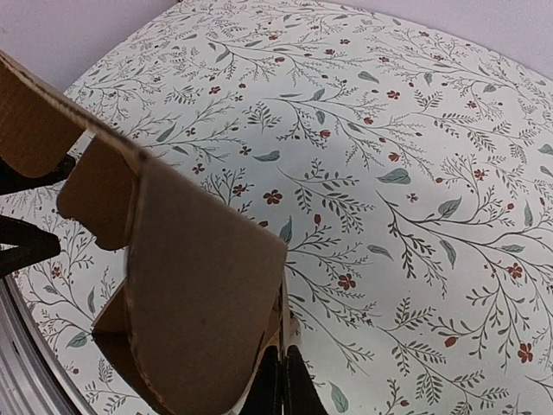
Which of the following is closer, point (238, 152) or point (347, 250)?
point (347, 250)

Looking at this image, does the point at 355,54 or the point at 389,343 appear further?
the point at 355,54

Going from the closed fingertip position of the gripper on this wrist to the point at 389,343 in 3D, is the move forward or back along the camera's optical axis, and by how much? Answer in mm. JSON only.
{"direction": "forward", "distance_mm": 107}

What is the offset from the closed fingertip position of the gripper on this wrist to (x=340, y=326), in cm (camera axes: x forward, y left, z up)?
(12.0, -4.8, -4.1)

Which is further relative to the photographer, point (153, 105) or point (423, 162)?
point (153, 105)

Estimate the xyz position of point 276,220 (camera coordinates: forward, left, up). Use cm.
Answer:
(26.7, 0.1, -1.4)

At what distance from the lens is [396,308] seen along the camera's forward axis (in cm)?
21.3

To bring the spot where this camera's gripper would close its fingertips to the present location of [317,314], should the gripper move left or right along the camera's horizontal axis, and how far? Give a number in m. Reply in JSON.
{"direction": "right", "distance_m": 0.030}

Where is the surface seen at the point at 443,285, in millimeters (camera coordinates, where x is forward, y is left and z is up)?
(214, -139, -67)

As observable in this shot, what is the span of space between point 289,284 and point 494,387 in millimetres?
201

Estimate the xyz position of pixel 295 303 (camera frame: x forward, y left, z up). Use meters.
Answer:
(0.227, -0.015, -0.079)

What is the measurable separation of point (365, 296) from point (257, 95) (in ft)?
0.890

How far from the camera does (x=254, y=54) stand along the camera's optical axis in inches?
16.27

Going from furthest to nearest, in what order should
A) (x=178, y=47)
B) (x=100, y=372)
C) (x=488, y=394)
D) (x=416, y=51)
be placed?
(x=178, y=47) → (x=416, y=51) → (x=100, y=372) → (x=488, y=394)

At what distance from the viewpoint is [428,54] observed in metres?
0.364

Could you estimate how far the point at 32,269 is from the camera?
0.923ft

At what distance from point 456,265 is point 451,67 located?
11.82 inches

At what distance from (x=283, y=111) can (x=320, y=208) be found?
0.454 ft

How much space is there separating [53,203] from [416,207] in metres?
0.449

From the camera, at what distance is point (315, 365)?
0.660ft

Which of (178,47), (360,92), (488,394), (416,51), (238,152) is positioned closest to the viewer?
(488,394)

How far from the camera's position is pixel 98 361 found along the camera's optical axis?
21.9 cm

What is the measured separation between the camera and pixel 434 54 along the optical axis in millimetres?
363

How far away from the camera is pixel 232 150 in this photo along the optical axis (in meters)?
0.318

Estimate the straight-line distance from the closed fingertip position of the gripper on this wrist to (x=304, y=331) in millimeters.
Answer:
132

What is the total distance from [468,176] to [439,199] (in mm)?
48

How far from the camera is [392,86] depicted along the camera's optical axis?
33.4cm
